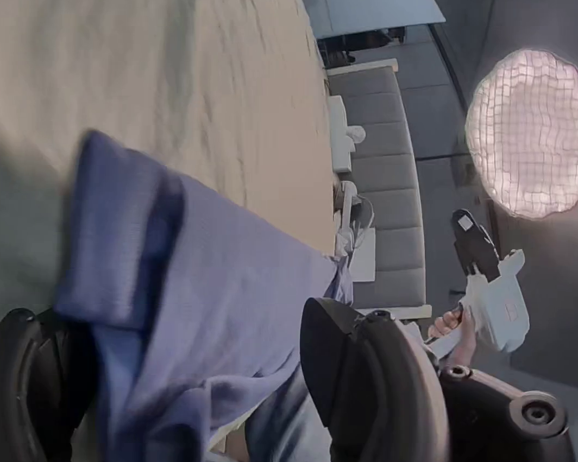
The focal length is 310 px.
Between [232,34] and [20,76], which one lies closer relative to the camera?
[20,76]

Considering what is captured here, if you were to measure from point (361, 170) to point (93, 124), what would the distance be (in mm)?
1288

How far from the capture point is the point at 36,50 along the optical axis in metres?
0.065

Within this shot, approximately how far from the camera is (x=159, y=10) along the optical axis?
0.435 ft

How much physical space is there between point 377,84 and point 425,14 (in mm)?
2075

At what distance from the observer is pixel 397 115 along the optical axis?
131.2 centimetres

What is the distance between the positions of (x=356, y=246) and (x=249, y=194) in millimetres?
928

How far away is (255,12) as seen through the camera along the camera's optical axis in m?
0.325

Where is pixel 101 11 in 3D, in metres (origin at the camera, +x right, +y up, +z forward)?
(-0.077, 0.094, 0.091)

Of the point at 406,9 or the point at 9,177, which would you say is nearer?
the point at 9,177

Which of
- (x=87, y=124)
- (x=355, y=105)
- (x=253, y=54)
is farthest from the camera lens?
(x=355, y=105)

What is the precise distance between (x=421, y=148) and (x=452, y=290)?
2.647 meters

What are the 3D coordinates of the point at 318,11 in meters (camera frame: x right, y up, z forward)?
(0.456, 2.362, 2.828)

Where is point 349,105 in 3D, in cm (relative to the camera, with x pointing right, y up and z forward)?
(30.7, 57.4, 137.2)

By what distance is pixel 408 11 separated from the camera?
2.532 metres

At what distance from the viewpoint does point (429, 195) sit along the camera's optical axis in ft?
18.779

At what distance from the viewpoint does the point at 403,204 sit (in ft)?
4.074

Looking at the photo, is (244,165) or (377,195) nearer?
(244,165)

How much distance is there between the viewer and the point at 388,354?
77 millimetres

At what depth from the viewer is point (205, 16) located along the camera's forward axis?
18.9 cm

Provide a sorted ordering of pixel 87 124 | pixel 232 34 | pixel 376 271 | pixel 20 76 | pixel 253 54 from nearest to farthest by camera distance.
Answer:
1. pixel 20 76
2. pixel 87 124
3. pixel 232 34
4. pixel 253 54
5. pixel 376 271

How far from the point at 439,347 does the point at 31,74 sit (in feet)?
1.752

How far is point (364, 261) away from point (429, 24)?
266.8 cm
